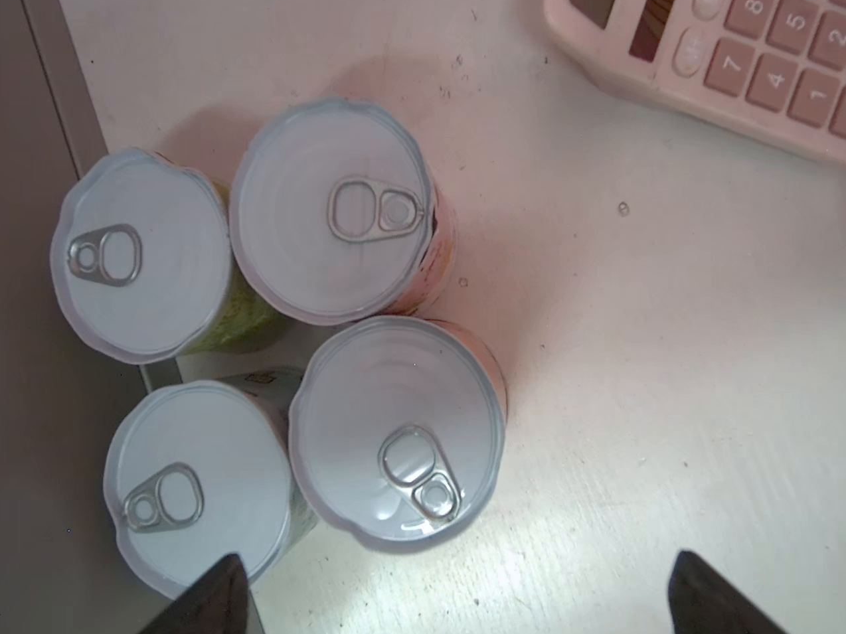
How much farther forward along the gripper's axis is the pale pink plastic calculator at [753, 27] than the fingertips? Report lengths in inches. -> approximately 5.4 in
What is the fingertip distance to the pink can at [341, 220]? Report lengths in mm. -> approximately 111 mm
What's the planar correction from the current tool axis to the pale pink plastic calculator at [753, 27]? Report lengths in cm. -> right by 11.9 cm, then up by 10.6 cm
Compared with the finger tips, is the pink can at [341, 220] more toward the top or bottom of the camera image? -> top
